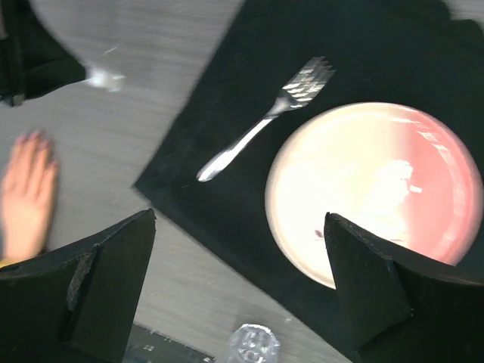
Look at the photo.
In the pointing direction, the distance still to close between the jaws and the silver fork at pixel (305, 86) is 20.5cm.
